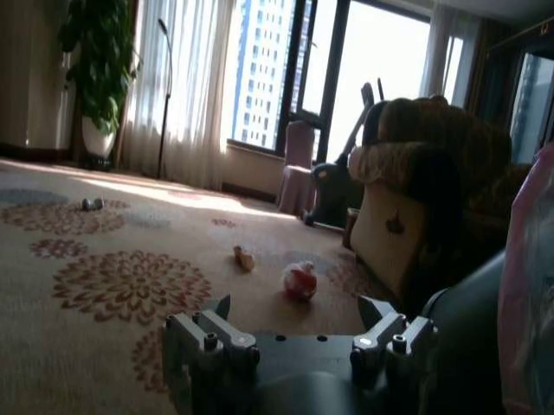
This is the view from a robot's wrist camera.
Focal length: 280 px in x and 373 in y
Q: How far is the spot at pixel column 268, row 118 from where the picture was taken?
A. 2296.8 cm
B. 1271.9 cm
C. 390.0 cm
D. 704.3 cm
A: C.
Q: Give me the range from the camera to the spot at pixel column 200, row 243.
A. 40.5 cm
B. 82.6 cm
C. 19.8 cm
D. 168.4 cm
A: D.
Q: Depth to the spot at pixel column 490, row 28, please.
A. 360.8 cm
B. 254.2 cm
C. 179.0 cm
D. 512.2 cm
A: A.
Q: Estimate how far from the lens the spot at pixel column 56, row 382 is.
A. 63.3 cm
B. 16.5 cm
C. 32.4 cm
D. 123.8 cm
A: A.
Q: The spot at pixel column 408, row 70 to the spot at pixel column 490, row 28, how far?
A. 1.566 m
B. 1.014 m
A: B.
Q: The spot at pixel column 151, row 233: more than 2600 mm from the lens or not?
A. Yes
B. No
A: B.
